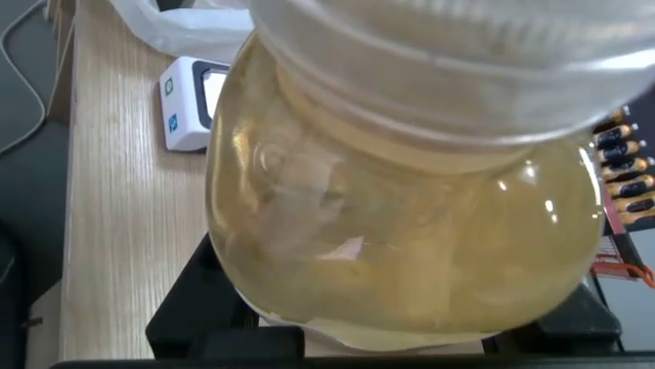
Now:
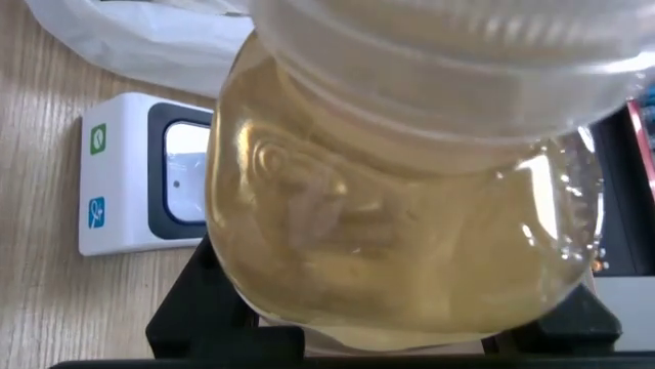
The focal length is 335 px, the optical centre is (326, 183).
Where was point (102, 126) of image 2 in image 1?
[170, 79]
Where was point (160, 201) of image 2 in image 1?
[203, 107]
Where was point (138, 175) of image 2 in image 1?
[191, 98]
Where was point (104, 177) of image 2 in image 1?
[174, 104]
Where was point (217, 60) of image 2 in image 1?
[229, 38]
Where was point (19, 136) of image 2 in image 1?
[131, 91]
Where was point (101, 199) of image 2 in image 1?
[175, 115]
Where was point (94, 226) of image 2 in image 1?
[173, 130]
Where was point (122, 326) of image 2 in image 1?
[194, 195]
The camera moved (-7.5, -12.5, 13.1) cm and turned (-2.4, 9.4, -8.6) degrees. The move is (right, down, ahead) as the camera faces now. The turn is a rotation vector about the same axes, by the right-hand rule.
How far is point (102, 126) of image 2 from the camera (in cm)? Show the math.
Same point in image 1: (170, 79)
Lens distortion: small
Corrected for the turn = (170, 79) rotated by (2.4, -9.4, 8.6) degrees = (115, 24)
Disparity in y = 24 − 126 = -102 px
Pixels from centre = 24 − 183 = -159 px
Depth = (focal length × move down − pixels from centre × move ahead) / disparity = (335 × (-12.5) − (-159) × 13.1) / (-102) = (-4187.5 − (-2082.9)) / (-102) = -2104.6 / (-102) = 20.6 cm
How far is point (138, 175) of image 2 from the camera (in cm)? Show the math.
Same point in image 1: (191, 98)
Lens distortion: small
Corrected for the turn = (191, 98) rotated by (2.4, -9.4, 8.6) degrees = (137, 50)
Disparity in y = 50 − 175 = -125 px
Pixels from centre = 50 − 183 = -133 px
Depth = (focal length × move down − pixels from centre × move ahead) / disparity = (335 × (-12.5) − (-133) × 13.1) / (-125) = (-4187.5 − (-1742.3)) / (-125) = -2445.2 / (-125) = 19.6 cm
